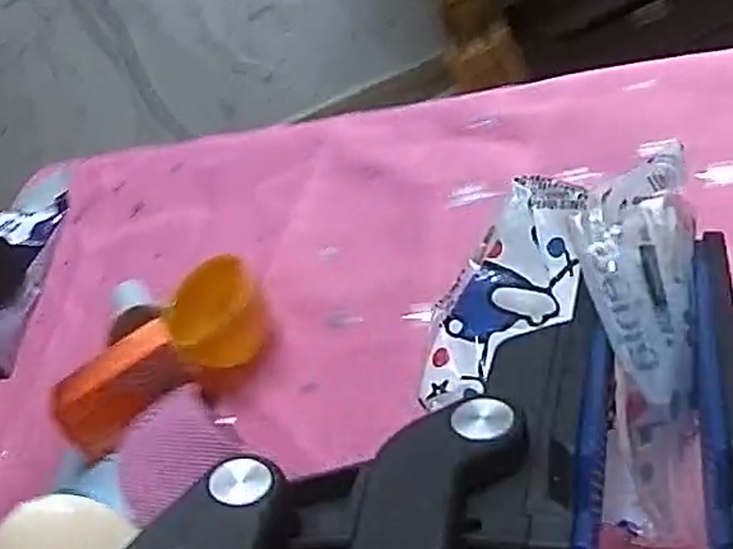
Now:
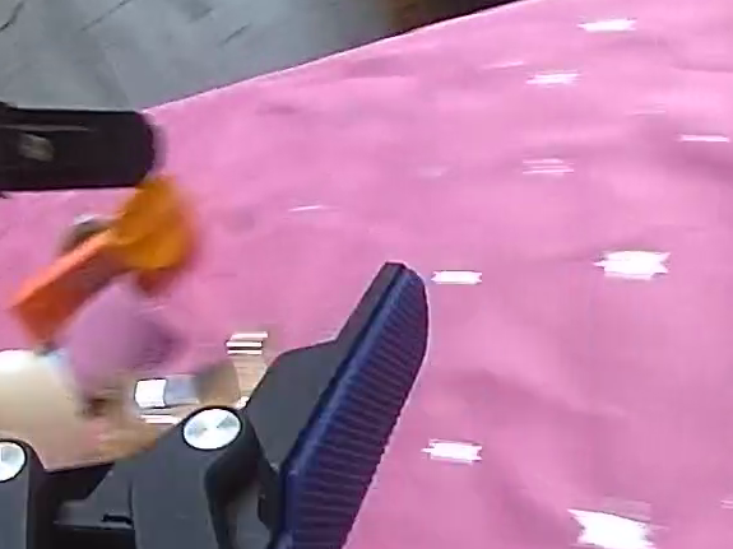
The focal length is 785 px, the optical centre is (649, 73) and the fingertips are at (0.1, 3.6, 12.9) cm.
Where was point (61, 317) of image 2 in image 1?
[116, 425]
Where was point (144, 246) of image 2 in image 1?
[212, 345]
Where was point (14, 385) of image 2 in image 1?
[62, 530]
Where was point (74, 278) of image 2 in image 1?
[129, 380]
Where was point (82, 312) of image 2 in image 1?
[140, 425]
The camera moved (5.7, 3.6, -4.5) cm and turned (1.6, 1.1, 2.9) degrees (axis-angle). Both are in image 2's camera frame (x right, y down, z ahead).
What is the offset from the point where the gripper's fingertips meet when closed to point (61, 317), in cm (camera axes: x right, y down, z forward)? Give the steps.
Same point in image 1: (116, 425)
Lens distortion: too large to triangulate
Depth by eye ≈ 23.8 cm
Right of the camera ≈ -23.6 cm
Down from the camera ≈ 9.8 cm
Offset = (right, down, depth) − fingertips = (-23.6, 9.8, 23.8) − (0.1, 3.6, 12.9) = (-23.7, 6.2, 10.9) cm
Would closing now pinch that exact spot? no
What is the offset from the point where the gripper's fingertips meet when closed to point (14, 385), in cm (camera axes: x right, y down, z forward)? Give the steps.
Same point in image 1: (62, 530)
Lens distortion: too large to triangulate
Depth by eye ≈ 17.9 cm
Right of the camera ≈ -21.0 cm
Down from the camera ≈ 10.3 cm
Offset = (right, down, depth) − fingertips = (-21.0, 10.3, 17.9) − (0.1, 3.6, 12.9) = (-21.1, 6.7, 5.0) cm
Would closing now pinch that exact spot? no
